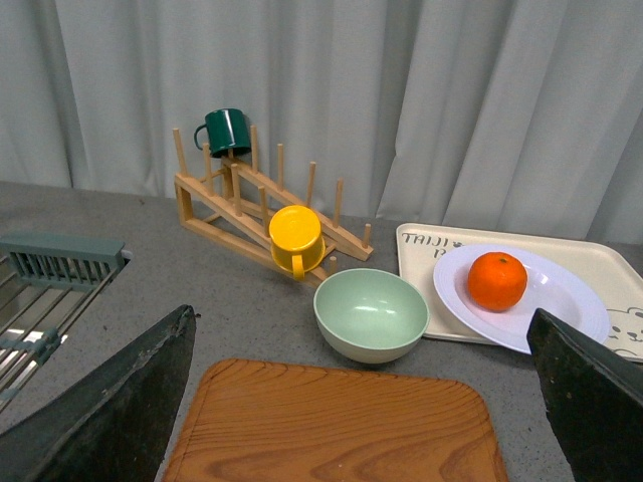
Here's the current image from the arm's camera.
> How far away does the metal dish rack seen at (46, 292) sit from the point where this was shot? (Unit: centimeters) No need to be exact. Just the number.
63
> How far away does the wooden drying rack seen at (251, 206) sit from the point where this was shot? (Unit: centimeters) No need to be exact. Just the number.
76
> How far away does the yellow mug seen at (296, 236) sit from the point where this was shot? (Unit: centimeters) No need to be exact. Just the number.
51
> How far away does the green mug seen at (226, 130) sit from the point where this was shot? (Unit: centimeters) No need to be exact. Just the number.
68
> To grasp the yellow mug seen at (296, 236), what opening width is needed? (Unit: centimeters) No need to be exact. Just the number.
7
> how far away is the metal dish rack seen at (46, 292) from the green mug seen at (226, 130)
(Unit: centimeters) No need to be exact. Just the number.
39
